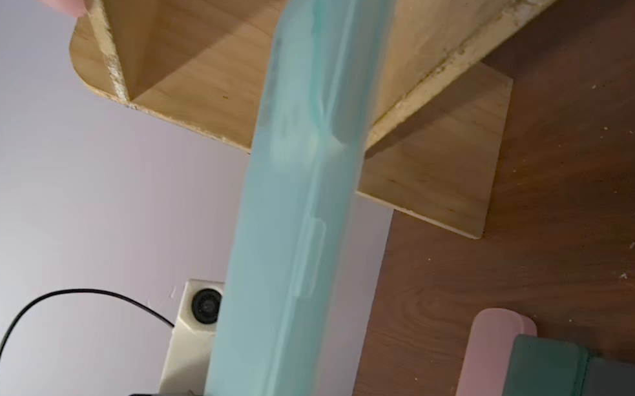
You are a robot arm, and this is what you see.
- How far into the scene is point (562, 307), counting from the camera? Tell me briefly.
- Looks like 15.4 in.
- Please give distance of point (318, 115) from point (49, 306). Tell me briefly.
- Roughly 27.1 in in a straight line.
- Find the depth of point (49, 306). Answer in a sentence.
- Its depth is about 25.7 in.
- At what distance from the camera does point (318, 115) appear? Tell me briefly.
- Somewhere near 5.9 in.
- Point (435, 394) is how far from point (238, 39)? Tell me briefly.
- Close to 17.5 in.
